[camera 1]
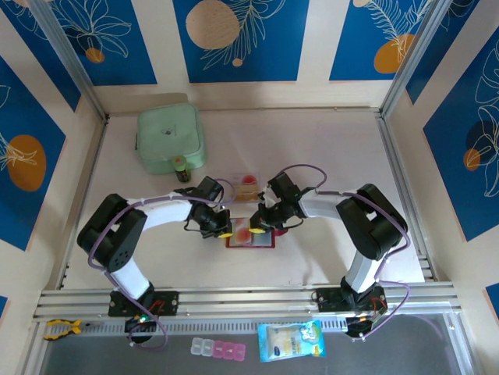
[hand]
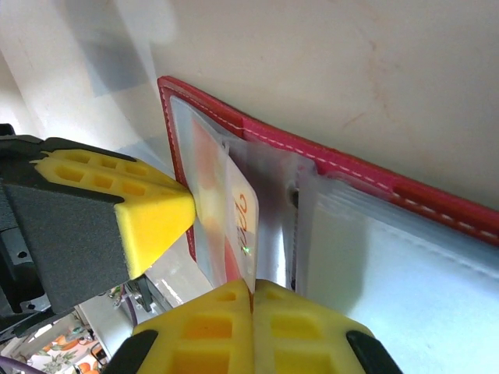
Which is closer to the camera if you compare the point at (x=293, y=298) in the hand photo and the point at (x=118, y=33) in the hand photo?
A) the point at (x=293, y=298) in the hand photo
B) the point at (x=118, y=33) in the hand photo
A) the point at (x=293, y=298) in the hand photo
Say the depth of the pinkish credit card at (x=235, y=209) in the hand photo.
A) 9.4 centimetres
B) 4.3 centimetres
A) 9.4 centimetres
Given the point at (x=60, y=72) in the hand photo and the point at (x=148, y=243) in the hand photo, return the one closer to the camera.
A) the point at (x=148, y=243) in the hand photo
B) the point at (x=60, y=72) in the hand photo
A) the point at (x=148, y=243) in the hand photo
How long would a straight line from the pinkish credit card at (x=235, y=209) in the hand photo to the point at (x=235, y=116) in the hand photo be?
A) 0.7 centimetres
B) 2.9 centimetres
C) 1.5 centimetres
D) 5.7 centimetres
B) 2.9 centimetres
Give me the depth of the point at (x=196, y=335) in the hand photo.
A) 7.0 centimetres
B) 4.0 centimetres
A) 7.0 centimetres
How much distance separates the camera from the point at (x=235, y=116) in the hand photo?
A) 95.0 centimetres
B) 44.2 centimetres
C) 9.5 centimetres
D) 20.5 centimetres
C) 9.5 centimetres
